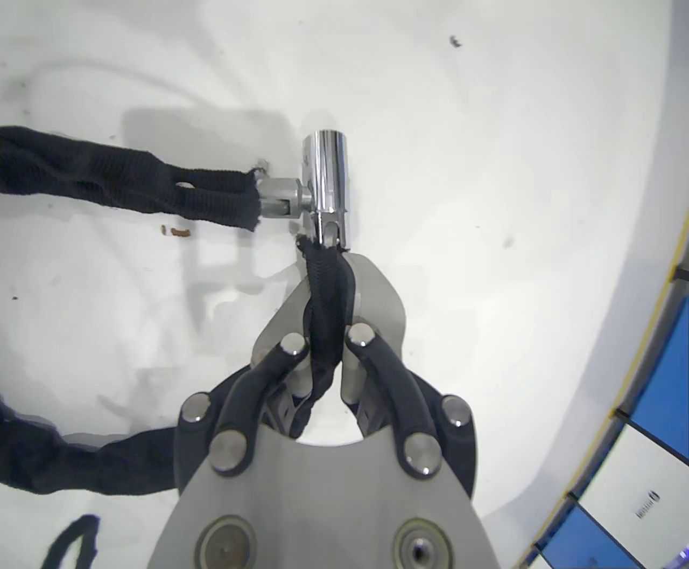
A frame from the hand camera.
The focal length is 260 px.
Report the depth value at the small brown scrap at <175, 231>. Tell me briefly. 118 mm or so.
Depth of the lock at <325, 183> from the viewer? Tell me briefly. The depth is 101 mm.
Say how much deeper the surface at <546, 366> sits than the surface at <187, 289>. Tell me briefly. It's 141 mm deeper.
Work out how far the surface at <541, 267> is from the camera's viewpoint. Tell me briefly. That's 207 mm.
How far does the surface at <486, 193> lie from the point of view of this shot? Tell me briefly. Estimated at 163 mm.
